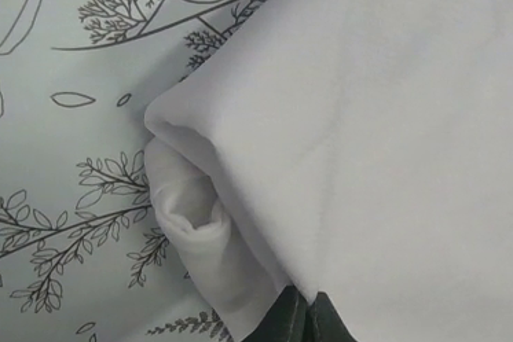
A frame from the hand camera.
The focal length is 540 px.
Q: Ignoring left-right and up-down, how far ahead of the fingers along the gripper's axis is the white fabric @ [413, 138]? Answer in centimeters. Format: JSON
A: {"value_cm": 4.7}
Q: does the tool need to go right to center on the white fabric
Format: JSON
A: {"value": true}
